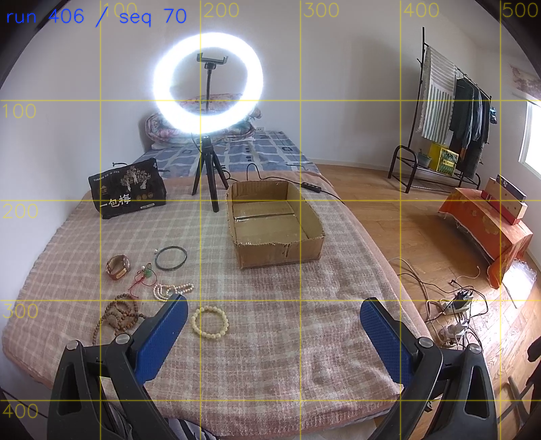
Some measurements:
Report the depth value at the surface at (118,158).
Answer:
32.9 inches.
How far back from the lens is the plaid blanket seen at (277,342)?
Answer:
10.9 inches.
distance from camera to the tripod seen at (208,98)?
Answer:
16.3 inches.
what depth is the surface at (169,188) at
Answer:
25.5 inches.
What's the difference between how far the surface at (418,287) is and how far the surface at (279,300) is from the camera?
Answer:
16.6 inches.
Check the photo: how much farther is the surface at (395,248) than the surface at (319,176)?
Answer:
6.8 inches.
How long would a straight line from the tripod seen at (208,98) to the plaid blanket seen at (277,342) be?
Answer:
21.1 inches.
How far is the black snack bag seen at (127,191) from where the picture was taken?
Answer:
19.6 inches.
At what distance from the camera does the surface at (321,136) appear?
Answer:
69.4 inches.
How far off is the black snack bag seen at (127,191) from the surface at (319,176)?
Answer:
27.3 inches.
